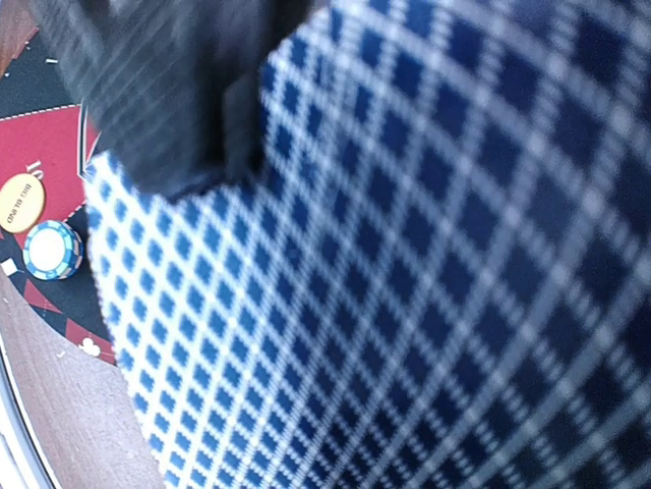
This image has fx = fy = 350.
[request] Depth estimate for the point at <110, 389>, please. Report lengths in meters. Digits only.
[reply] 0.199
[request] How much distance separates the camera from the point at <32, 206>? Report lengths in meters. Digits only.
[reply] 0.197
[request] Check whether the distance from the camera to the point at <55, 311> is below 0.1 m. (Y/N)
[reply] N
[request] How long would a straight line from the point at <110, 389> to the point at <76, 438> be? Report lengths in meters. Digits only.
[reply] 0.053
